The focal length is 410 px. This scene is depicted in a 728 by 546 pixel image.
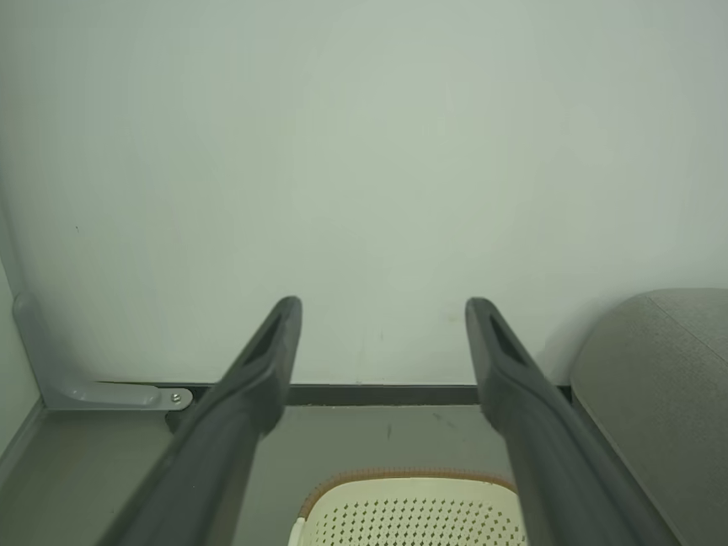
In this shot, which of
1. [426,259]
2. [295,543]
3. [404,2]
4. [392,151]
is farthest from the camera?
[426,259]

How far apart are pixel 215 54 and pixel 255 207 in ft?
0.613

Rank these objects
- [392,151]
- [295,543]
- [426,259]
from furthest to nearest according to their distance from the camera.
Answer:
[426,259], [392,151], [295,543]

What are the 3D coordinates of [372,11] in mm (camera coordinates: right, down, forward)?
(11, -297, 470)

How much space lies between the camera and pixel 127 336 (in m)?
0.654

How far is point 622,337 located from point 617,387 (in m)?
0.083

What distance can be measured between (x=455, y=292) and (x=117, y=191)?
0.514 m

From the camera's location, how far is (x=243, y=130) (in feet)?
1.707

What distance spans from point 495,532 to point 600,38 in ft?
2.189

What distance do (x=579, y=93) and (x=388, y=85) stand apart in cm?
26.1

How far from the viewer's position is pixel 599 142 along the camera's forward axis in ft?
1.889

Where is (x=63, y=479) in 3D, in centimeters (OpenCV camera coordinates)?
(-44.4, 30.5, 58.9)

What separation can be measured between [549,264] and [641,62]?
1.019 ft

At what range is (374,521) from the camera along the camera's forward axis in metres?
0.530

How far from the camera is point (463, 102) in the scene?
53.1 cm

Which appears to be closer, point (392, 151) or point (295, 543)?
point (295, 543)

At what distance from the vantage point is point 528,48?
1.655 feet

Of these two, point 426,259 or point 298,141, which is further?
point 426,259

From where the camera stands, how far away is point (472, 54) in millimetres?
502

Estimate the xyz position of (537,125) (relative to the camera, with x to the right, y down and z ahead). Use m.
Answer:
(0.241, -0.203, 0.556)

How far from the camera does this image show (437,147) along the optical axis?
558mm

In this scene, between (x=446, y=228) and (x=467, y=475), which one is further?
(x=446, y=228)

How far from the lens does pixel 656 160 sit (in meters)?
0.597
